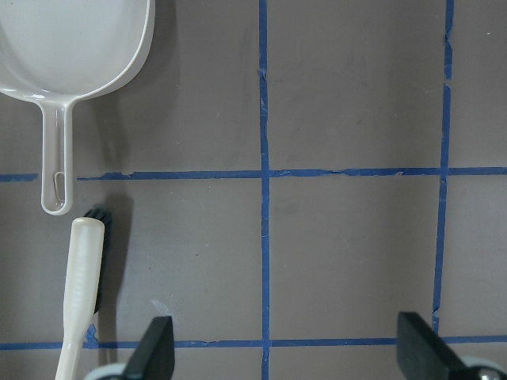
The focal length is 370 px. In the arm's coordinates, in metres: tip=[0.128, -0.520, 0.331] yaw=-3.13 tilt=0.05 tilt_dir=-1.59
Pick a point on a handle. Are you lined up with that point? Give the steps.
Handle: at (57, 114)
Where the gripper would land: (264, 218)
Error right in the picture ≈ -0.230 m
Error up in the picture ≈ 0.133 m
Picture right, in the arm's axes = (cos(yaw), sin(yaw)) = (cos(-3.13), sin(-3.13)) = (-1.000, -0.012)
Picture up, in the arm's axes = (-sin(yaw), cos(yaw)) = (0.012, -1.000)
Move = error right · picture right + error up · picture up = -0.230 · (-1.000, -0.012) + 0.133 · (0.012, -1.000) = (0.232, -0.130) m
Target = tip + move = (0.128, -0.520) + (0.232, -0.130) = (0.360, -0.650) m
Distance to move = √(0.232² + (-0.130)²) = 0.266 m
Lined up (within 0.02 m)? 0.266 ≥ 0.02, so no
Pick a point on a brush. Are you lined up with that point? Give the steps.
Brush: at (90, 233)
Where the gripper would land: (264, 218)
Error right in the picture ≈ -0.211 m
Error up in the picture ≈ -0.006 m
Picture right, in the arm's axes = (cos(yaw), sin(yaw)) = (cos(-3.13), sin(-3.13)) = (-1.000, -0.012)
Picture up, in the arm's axes = (-sin(yaw), cos(yaw)) = (0.012, -1.000)
Move = error right · picture right + error up · picture up = -0.211 · (-1.000, -0.012) + (-0.006) · (0.012, -1.000) = (0.211, 0.009) m
Target = tip + move = (0.128, -0.520) + (0.211, 0.009) = (0.339, -0.511) m
Distance to move = √(0.211² + 0.009²) = 0.211 m
Lined up (within 0.02 m)? 0.211 ≥ 0.02, so no
